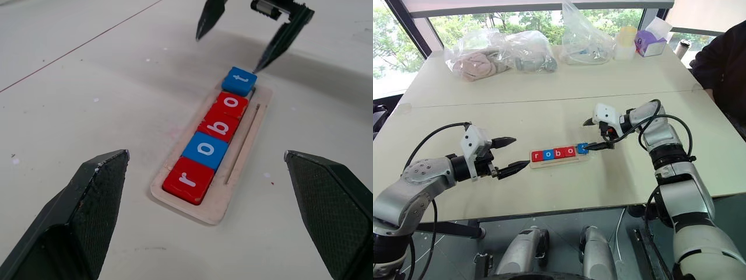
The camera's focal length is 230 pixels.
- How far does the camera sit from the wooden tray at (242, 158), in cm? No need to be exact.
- I'd estimate 20 centimetres.
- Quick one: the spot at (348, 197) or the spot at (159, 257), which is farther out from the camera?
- That would be the spot at (159, 257).
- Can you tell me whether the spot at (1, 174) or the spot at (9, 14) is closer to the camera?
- The spot at (1, 174), I think.
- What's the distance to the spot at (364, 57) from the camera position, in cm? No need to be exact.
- Somewhere near 32 centimetres.
